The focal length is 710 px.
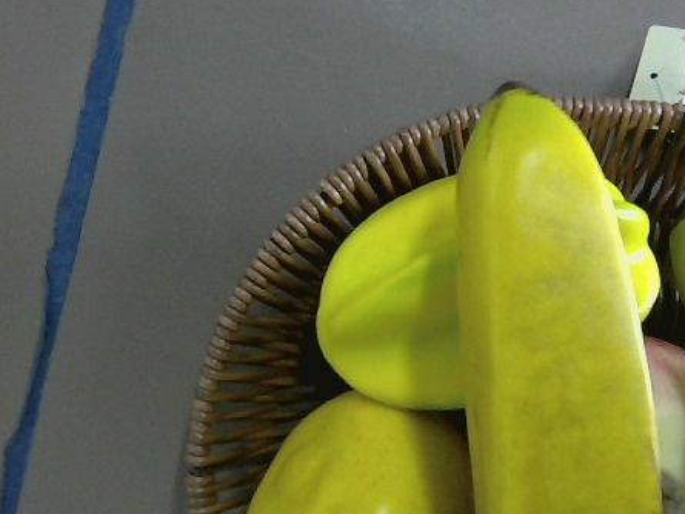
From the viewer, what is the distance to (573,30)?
263mm

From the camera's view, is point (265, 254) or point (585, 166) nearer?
point (585, 166)

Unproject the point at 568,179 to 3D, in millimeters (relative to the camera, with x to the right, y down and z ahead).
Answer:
(49, -17, 153)

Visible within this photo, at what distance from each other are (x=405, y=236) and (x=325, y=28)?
0.101m

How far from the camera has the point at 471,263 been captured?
0.159 meters

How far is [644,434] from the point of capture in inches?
5.86

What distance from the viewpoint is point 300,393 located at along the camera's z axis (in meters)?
0.246

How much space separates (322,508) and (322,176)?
0.120 metres

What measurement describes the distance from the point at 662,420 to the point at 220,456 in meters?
0.128

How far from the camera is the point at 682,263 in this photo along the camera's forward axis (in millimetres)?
234

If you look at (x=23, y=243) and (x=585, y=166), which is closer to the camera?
(x=585, y=166)

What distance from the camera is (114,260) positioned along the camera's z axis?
0.848 feet

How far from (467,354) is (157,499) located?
0.151 meters

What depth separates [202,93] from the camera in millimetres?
259

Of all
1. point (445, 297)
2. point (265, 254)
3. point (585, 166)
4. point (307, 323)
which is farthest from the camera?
point (307, 323)

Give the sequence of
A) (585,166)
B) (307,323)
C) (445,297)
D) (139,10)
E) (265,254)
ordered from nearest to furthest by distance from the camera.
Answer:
(585,166)
(445,297)
(265,254)
(307,323)
(139,10)

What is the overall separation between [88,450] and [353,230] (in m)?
0.126

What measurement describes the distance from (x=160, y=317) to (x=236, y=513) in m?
0.075

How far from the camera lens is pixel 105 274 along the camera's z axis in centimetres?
25.9

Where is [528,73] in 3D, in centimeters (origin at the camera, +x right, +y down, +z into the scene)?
(6.9, -6.9, 26.2)

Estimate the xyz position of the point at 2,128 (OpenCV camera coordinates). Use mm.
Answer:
(-121, -46, 257)

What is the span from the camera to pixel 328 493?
189 mm
